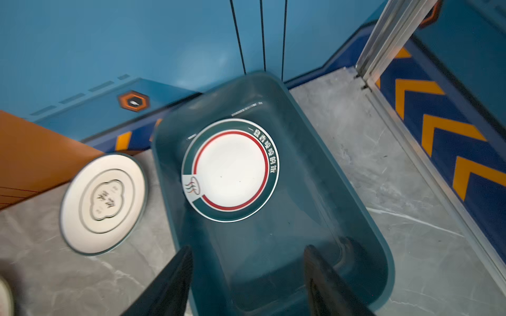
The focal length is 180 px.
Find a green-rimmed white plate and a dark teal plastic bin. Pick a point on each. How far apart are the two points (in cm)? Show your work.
Green-rimmed white plate: pixel (230, 161), depth: about 33.5 cm
Dark teal plastic bin: pixel (248, 278), depth: about 27.9 cm
Difference across the image: about 17.2 cm
Depth difference = 33.5 - 27.9 = 5.6 cm
Total distance = sqrt(difference across the image^2 + depth difference^2) = sqrt(17.2^2 + 5.6^2) = 18.1 cm
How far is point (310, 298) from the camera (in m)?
0.087
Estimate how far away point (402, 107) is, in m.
0.367
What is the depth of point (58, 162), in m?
0.349
